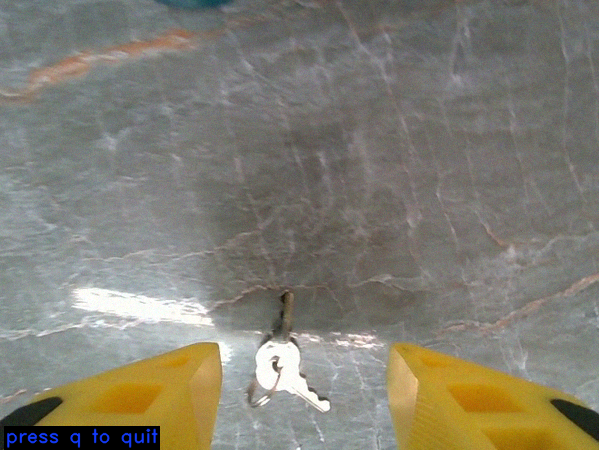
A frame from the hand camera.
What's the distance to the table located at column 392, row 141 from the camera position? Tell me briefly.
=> 11.6 cm.
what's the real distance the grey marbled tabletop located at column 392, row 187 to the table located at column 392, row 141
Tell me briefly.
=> I'd say 1.5 cm.
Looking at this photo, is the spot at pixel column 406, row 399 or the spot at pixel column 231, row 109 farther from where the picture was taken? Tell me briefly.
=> That's the spot at pixel column 231, row 109.
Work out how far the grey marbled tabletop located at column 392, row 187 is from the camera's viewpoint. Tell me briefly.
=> Roughly 11.9 cm.
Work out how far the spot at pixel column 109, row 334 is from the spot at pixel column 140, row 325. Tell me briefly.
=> About 1.2 cm.
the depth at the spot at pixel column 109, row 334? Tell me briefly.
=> 12.6 cm from the camera.
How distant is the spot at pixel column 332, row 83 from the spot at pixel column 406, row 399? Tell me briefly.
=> Straight line: 8.9 cm.
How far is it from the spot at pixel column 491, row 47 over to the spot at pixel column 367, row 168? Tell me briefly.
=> I get 5.3 cm.
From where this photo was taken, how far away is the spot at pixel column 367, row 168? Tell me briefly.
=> 11.8 cm or so.
